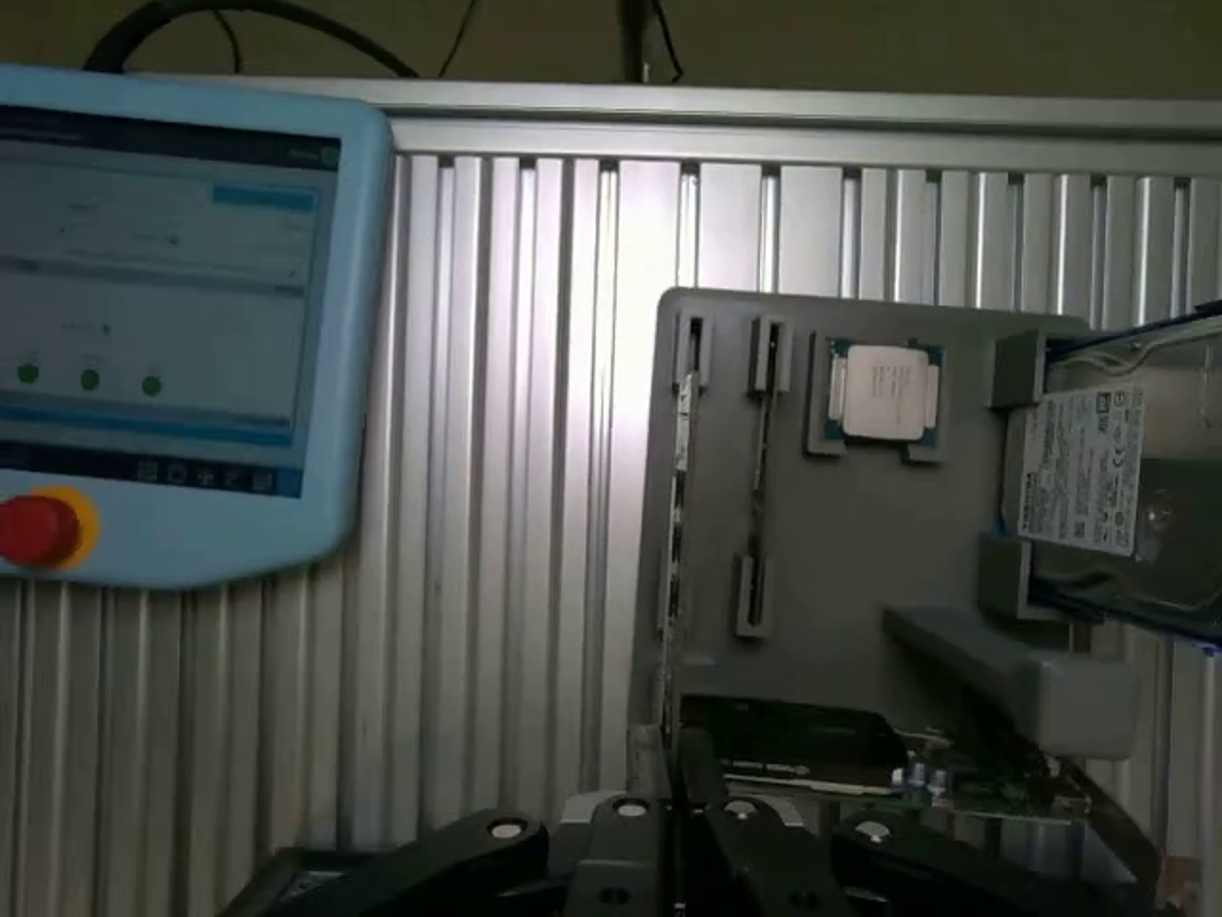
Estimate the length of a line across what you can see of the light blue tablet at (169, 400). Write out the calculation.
Actual size ≈ 22.9 cm
Edge pixels: (153, 588), (198, 84)
Apparent size = sqrt((198 - 153)^2 + (588 - 84)^2) = 506 px
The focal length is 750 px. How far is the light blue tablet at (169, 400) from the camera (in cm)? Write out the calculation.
Distance = focal length * actual size / apparent size = 750 * 22.9 / 506 = 33.9 cm
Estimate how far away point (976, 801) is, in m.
0.285
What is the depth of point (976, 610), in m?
0.358
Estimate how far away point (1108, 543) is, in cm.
27.2
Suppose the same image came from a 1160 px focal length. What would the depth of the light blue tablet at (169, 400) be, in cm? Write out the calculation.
Distance = focal length * actual size / apparent size = 1160 * 22.9 / 506 = 52.5 cm
